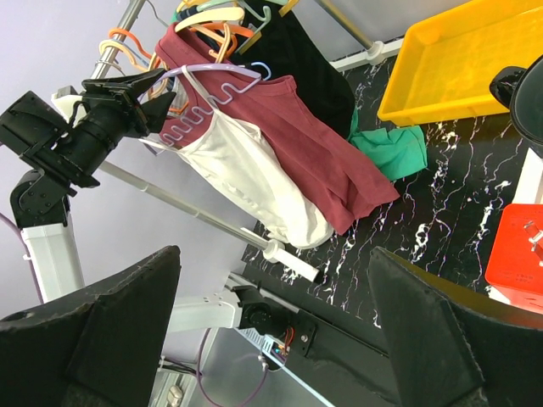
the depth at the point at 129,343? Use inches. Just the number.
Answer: 3.9
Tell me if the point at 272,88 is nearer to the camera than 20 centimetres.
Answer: No.
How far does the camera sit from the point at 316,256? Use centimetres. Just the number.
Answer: 77.4
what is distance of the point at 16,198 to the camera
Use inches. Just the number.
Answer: 16.6
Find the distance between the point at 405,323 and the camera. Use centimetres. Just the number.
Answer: 10.4
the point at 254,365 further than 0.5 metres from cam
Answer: Yes.
